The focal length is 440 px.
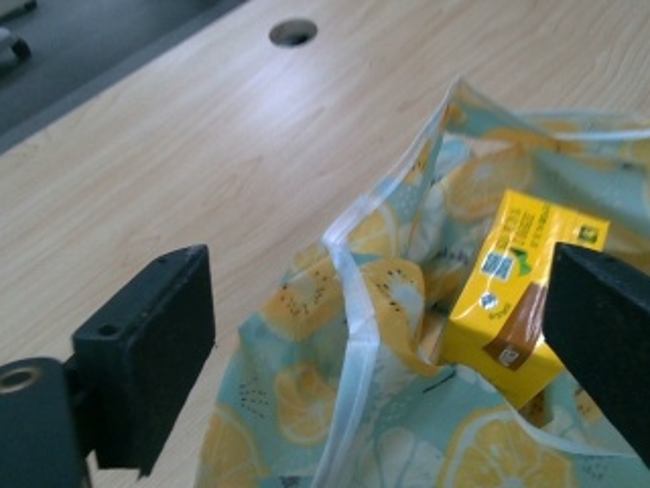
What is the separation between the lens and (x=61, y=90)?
136.7cm

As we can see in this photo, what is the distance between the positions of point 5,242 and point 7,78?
57.40 inches

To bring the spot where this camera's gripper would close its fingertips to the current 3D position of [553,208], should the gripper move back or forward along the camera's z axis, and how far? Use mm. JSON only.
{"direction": "forward", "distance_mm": 58}

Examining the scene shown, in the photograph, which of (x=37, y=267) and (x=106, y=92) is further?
(x=106, y=92)

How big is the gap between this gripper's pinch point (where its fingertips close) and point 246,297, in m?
0.184

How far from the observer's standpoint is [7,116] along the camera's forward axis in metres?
1.329

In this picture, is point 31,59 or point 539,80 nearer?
point 539,80

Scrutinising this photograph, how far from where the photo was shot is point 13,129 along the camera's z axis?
129.5 centimetres

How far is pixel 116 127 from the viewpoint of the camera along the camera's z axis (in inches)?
15.37

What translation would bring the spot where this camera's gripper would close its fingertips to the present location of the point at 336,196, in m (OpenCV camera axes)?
(-0.003, -0.042, 0.209)

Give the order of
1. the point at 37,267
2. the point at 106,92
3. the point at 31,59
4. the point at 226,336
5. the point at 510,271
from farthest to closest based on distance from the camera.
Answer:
the point at 31,59 > the point at 106,92 > the point at 37,267 > the point at 226,336 > the point at 510,271

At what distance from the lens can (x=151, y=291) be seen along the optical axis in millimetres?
78

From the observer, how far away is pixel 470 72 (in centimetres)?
37.8

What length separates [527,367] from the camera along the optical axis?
0.497 ft

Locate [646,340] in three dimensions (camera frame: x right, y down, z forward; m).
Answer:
(0.051, 0.015, 0.068)

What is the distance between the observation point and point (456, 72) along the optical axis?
0.381 m

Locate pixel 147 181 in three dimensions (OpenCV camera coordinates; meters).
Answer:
(-0.141, -0.049, 0.350)

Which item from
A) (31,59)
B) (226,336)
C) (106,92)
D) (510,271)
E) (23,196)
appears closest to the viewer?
(510,271)

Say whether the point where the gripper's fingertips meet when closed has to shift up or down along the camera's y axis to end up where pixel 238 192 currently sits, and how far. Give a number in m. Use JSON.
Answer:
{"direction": "up", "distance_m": 0.047}

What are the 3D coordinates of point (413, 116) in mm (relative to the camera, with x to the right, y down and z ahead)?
(72, -103, 357)

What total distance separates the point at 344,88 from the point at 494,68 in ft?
0.430

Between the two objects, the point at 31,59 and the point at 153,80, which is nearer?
the point at 153,80

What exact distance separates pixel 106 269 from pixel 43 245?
2.40 inches

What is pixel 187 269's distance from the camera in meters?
0.088

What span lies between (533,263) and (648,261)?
0.100m

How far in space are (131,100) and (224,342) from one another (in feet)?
0.867

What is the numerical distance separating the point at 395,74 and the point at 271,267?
0.214 metres
